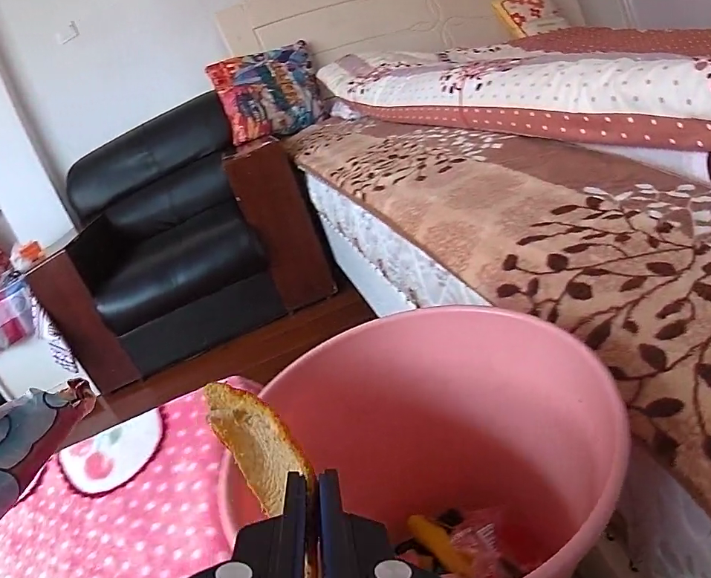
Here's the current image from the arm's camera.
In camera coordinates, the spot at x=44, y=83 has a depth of 1.54 m.
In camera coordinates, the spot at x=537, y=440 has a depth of 0.29 m.
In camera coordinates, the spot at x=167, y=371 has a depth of 1.44 m.
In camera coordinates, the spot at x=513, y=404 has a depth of 0.30 m.
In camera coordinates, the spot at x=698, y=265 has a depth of 0.28 m.
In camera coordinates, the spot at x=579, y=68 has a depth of 0.51 m.
